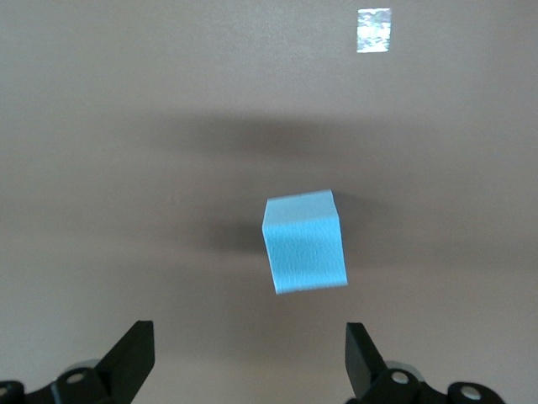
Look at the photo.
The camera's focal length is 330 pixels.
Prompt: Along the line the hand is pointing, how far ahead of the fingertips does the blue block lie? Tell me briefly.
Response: The blue block is 0.076 m ahead.

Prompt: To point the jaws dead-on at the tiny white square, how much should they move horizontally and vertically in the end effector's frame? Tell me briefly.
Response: Go 0.088 m right and 0.194 m up.

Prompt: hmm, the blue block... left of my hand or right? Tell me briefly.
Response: Confirmed: right.

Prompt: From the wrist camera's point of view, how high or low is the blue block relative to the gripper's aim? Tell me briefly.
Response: Nudge it 0.043 m up.

